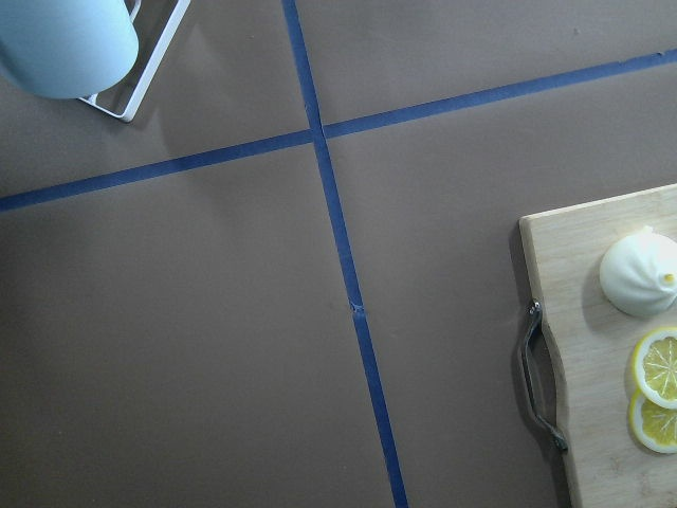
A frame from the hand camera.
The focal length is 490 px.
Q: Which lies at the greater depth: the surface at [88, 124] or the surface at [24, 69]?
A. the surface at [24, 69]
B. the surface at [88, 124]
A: B
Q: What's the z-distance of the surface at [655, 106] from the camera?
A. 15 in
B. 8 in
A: A
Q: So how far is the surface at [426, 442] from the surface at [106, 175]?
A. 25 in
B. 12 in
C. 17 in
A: B
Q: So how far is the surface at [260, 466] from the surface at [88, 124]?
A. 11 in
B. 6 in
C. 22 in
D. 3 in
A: A
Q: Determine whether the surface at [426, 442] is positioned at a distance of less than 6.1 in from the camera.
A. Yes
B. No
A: B
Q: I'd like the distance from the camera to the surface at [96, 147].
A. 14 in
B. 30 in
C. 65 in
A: A
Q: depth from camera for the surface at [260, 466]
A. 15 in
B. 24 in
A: A
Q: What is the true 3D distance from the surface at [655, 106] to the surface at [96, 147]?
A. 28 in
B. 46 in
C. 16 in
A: C
